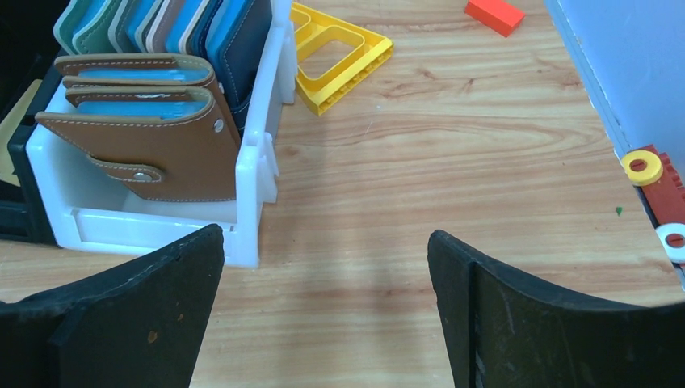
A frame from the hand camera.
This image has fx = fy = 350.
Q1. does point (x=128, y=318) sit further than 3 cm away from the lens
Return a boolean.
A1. True

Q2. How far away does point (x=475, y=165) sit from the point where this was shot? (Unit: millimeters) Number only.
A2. 271

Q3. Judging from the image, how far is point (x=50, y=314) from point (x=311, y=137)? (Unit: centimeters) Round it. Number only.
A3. 23

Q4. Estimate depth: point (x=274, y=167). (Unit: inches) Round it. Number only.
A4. 8

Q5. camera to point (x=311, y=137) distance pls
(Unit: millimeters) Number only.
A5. 278

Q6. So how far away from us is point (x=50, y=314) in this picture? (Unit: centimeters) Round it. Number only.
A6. 6

